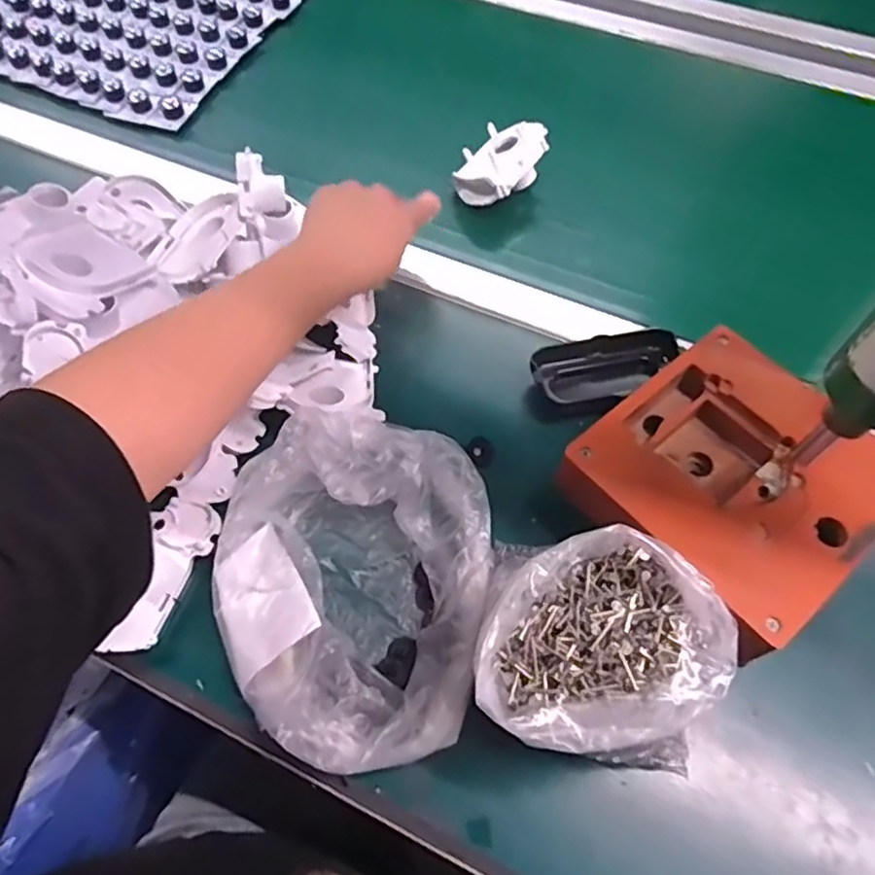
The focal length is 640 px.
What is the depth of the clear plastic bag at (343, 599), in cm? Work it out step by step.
Endpoints: (346, 414), (346, 776)
Actual span ≈ 21.4 cm
Span in the image = 776 - 414 = 362 px
Distance from the camera = focal length * actual span / span in the image = 640 * 21.4 / 362 = 37.8 cm
